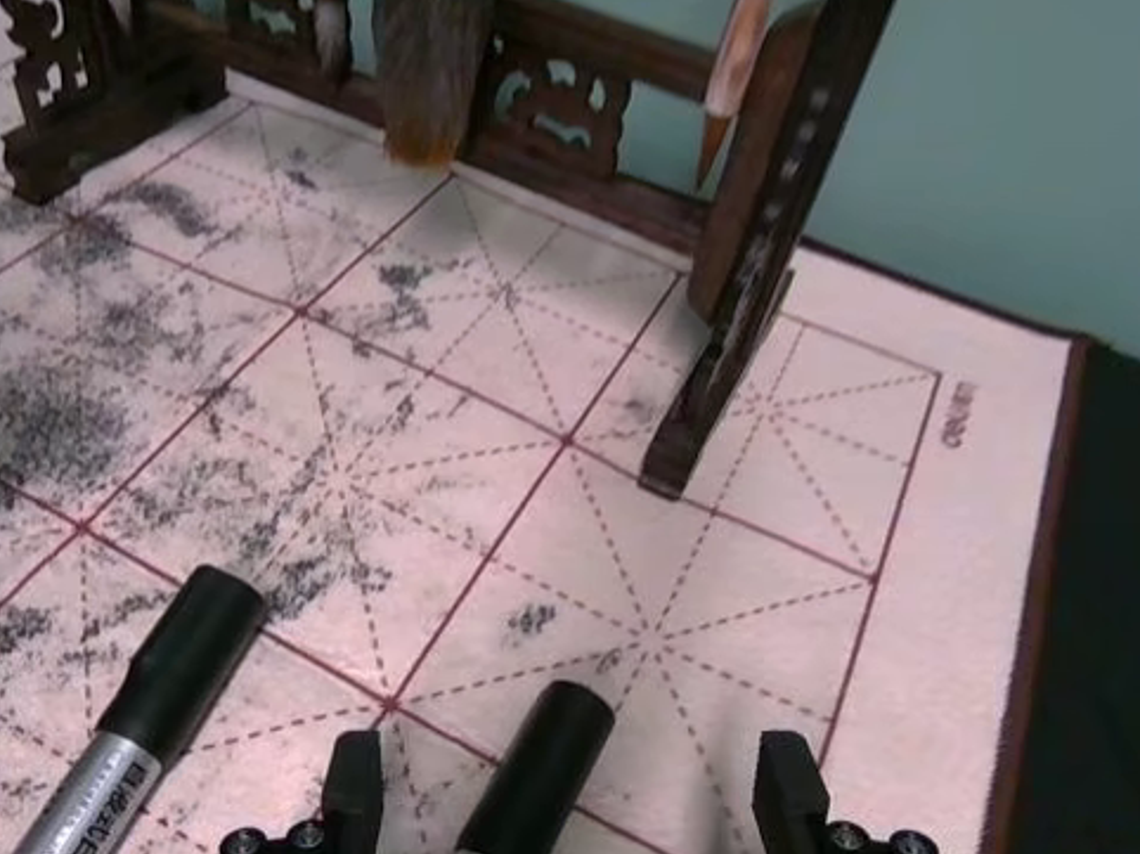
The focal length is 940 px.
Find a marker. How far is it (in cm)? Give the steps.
Position in the image: (204, 632)
Endpoints: (53, 797), (120, 841)
Size in pixels = sqrt((120 - 53)**2 + (841 - 797)**2) = 80 px
Real size ~ 1.7 cm
Depth = focal length * real size / size in pixels = 940 * 1.7 / 80 = 20.0 cm
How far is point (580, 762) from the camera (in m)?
0.213
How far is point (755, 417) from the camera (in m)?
0.307
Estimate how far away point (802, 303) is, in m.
0.348
